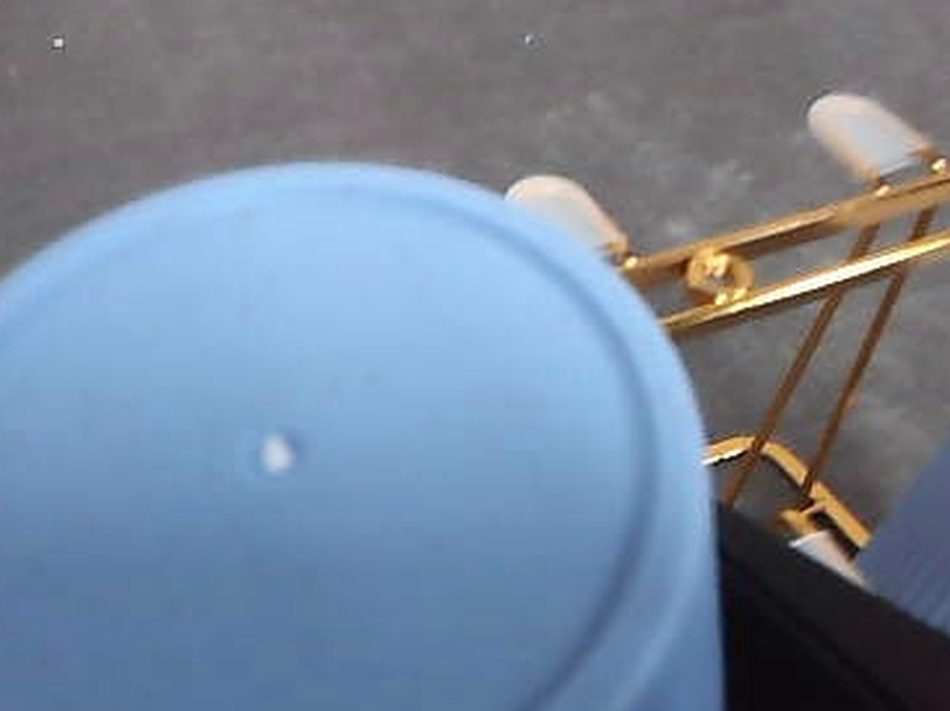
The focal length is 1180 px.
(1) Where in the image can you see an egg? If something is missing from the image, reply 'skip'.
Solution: skip
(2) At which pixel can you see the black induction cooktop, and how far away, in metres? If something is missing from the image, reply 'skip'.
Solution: skip
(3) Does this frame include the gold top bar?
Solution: yes
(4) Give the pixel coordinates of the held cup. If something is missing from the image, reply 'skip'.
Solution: <290, 558>
